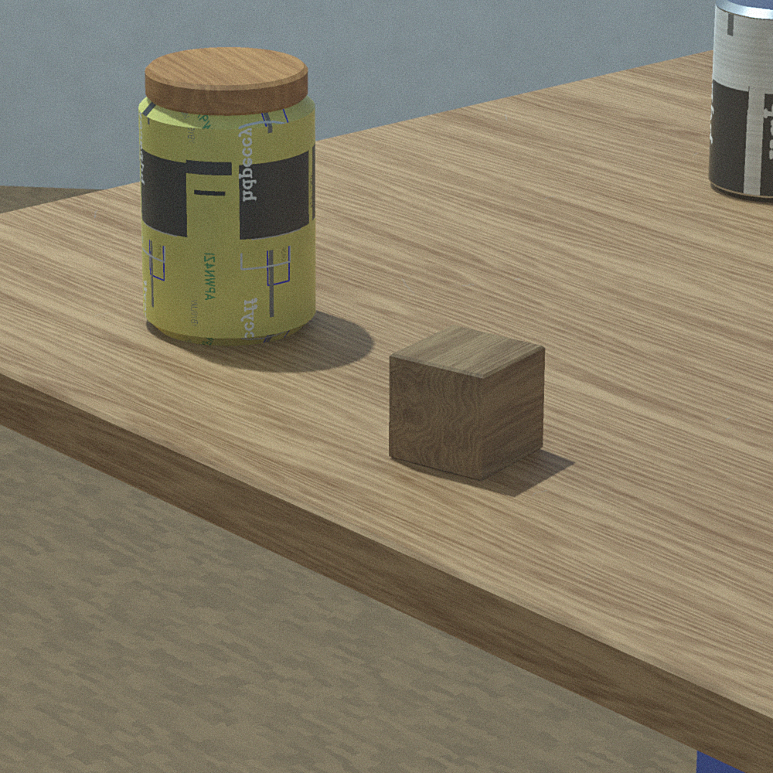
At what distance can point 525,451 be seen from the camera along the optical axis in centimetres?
135.7

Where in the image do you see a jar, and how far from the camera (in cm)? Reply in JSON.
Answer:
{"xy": [228, 195], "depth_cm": 146.5}

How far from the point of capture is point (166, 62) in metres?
1.491

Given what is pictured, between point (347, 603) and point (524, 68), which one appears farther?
point (524, 68)

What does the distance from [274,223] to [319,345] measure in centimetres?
6.6

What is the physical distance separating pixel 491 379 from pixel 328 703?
74.12 inches

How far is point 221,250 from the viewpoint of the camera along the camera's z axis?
1474 millimetres

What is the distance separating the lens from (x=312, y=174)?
4.906ft

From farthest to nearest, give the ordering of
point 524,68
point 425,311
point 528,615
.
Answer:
point 524,68, point 425,311, point 528,615

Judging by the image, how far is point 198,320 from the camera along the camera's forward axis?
148.9 centimetres

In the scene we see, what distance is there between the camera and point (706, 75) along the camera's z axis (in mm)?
1998

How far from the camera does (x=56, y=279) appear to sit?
62.73 inches

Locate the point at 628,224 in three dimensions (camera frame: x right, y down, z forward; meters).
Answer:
(0.132, -0.089, 1.689)

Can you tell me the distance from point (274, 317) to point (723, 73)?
360mm

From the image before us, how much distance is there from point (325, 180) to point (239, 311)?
0.295m

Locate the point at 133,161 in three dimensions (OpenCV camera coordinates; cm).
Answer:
(-40.2, -35.7, 489.2)

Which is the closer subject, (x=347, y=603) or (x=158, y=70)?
(x=158, y=70)

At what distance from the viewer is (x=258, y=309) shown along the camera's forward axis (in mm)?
1488
